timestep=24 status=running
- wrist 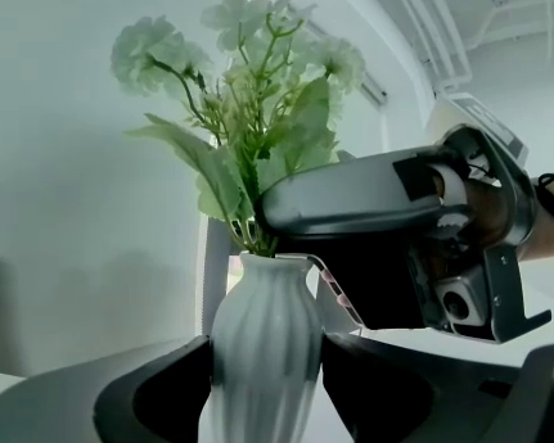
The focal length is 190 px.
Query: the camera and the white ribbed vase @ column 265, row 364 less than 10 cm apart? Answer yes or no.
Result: yes
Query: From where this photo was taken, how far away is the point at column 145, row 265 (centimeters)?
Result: 25.5 cm
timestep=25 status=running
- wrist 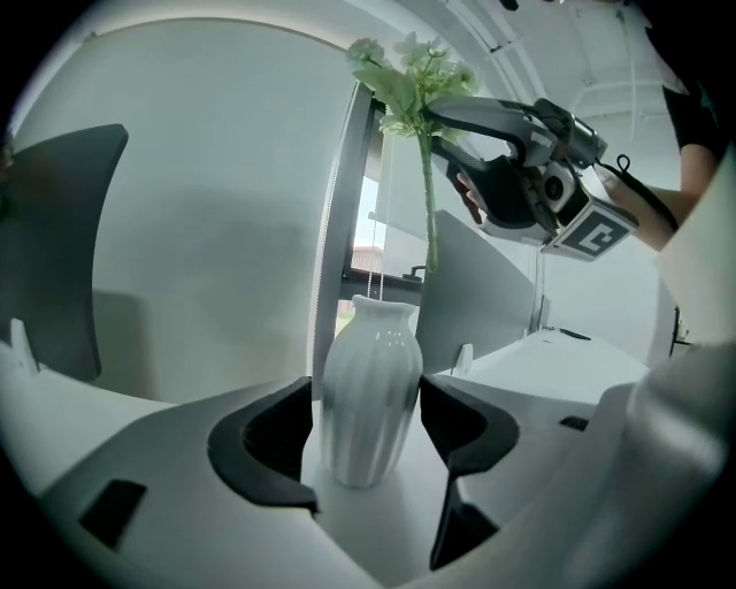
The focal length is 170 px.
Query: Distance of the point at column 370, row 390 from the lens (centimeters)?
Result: 8.9 cm
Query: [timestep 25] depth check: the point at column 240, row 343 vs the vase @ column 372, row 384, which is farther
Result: the point at column 240, row 343
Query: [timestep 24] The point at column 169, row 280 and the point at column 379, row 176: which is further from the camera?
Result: the point at column 169, row 280
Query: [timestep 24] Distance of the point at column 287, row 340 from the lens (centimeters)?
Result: 6.9 cm
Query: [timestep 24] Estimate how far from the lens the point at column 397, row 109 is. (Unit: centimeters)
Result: 86.9 cm
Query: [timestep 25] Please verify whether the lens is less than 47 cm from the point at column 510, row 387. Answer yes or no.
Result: yes
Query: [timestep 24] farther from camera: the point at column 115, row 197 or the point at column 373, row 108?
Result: the point at column 373, row 108
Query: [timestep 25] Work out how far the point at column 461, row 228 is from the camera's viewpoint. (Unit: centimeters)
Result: 23.5 cm
